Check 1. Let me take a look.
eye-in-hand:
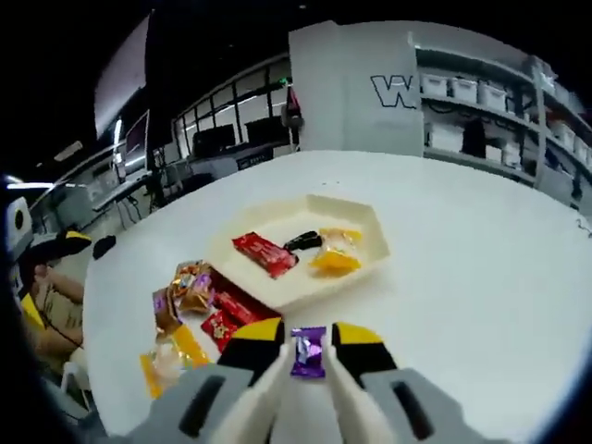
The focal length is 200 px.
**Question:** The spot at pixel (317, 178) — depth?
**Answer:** 0.539 metres.

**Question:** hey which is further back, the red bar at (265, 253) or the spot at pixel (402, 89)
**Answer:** The spot at pixel (402, 89).

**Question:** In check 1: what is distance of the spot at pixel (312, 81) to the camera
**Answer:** 1.972 metres.

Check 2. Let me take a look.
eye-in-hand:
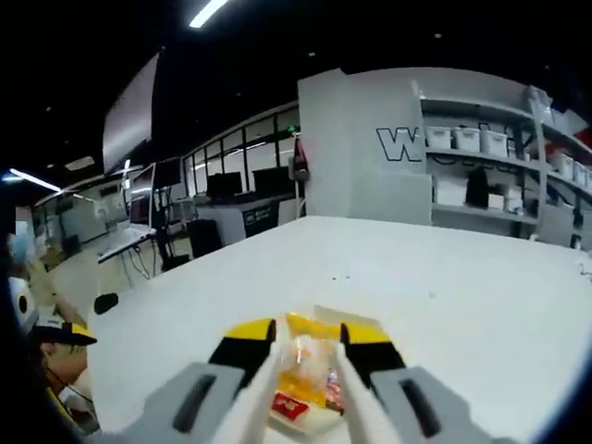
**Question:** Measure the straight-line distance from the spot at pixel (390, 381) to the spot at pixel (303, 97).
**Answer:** 2.977 metres.

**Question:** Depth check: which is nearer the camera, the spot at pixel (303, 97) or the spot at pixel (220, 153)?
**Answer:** The spot at pixel (303, 97).

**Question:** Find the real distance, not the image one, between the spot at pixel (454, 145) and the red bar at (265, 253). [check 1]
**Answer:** 2.265 metres.

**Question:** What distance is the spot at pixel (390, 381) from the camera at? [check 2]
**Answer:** 0.047 metres.

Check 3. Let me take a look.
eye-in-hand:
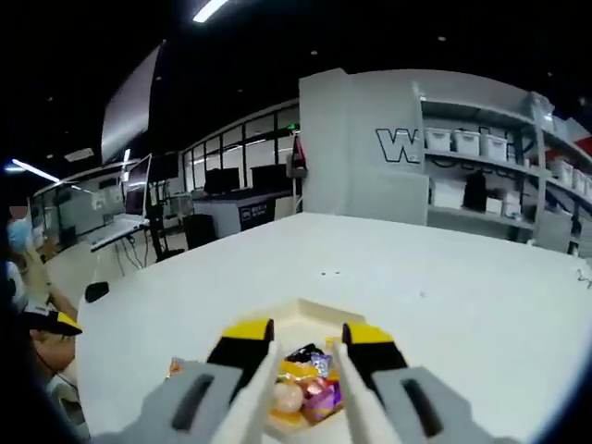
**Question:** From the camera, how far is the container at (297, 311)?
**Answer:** 0.302 metres.

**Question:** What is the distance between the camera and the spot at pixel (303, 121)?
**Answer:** 2.398 metres.

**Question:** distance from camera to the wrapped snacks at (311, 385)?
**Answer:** 0.152 metres.

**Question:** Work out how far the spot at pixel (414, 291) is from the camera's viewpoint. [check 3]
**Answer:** 0.351 metres.

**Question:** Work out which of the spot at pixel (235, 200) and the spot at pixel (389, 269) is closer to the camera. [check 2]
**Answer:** The spot at pixel (389, 269).

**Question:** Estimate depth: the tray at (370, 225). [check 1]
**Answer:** 0.242 metres.

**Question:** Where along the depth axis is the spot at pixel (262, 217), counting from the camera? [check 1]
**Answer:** 0.301 metres.

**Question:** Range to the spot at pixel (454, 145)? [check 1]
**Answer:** 1.463 metres.

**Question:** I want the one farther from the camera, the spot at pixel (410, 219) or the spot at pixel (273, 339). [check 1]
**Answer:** The spot at pixel (410, 219).

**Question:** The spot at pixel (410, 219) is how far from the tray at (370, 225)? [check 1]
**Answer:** 0.102 metres.

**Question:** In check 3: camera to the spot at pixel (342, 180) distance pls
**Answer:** 2.391 metres.

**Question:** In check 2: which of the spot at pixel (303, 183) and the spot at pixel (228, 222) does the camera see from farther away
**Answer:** The spot at pixel (303, 183).

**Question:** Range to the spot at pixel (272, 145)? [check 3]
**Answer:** 3.552 metres.

